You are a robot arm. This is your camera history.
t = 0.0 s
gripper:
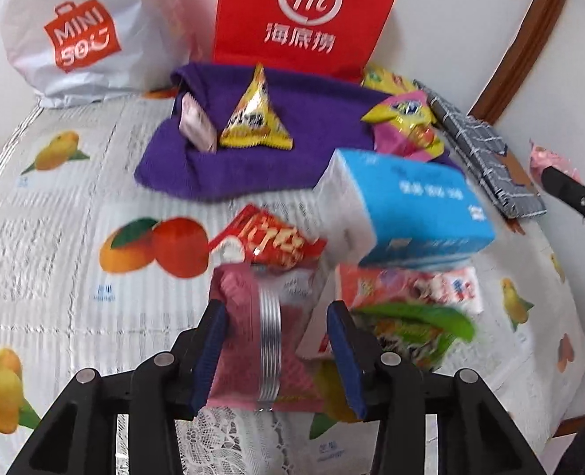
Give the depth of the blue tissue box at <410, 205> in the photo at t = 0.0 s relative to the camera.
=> 18.0 cm
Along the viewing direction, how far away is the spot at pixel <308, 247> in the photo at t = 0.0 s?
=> 18.9 cm
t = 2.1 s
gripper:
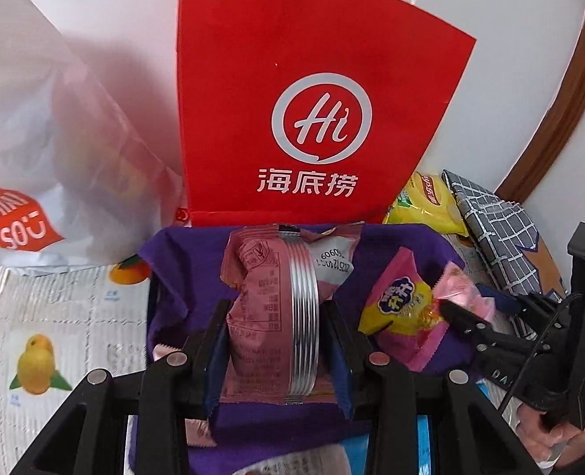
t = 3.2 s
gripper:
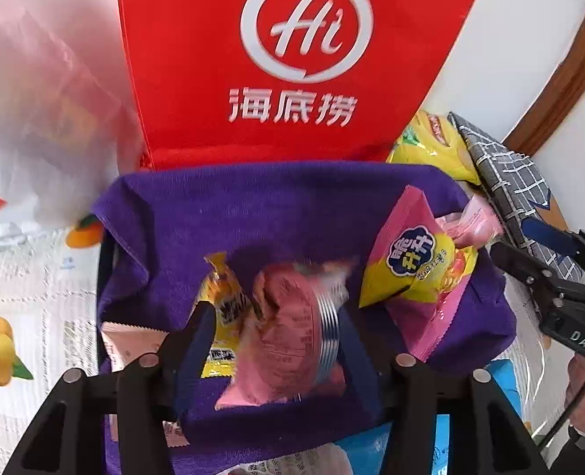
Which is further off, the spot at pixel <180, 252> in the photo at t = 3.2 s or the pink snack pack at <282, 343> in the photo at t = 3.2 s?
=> the spot at pixel <180, 252> in the photo at t = 3.2 s
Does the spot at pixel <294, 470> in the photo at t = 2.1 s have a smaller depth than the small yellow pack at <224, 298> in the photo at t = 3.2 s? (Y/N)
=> N
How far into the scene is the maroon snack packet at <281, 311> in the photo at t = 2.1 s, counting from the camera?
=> 9.2 cm
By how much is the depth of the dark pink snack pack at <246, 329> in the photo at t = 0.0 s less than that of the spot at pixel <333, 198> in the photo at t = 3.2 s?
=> 13.3 cm
